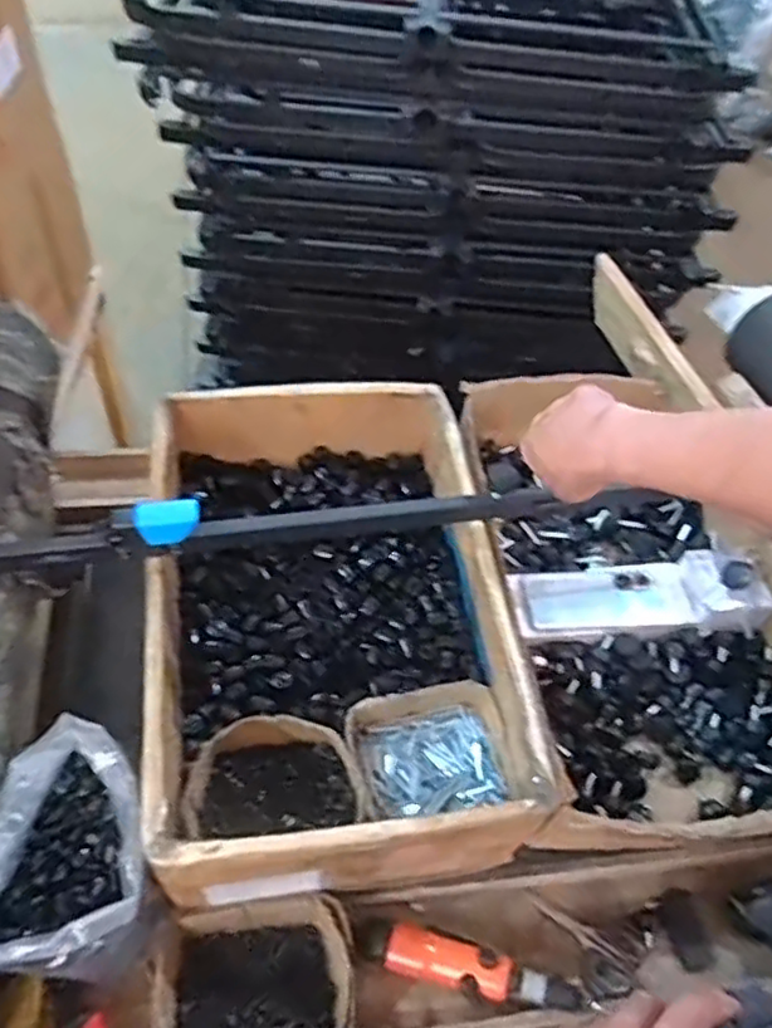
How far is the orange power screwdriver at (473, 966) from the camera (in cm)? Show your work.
Edge pixels: (365, 938), (585, 1000)
Actual size parallel to the image plane ≈ 22.0 cm
Apparent size = √((585 - 365)² + (1000 - 938)²) = 229 px
Focal length ≈ 770 px
Depth = focal length × actual size / apparent size = 770 × 22.0 / 229 = 74.0 cm
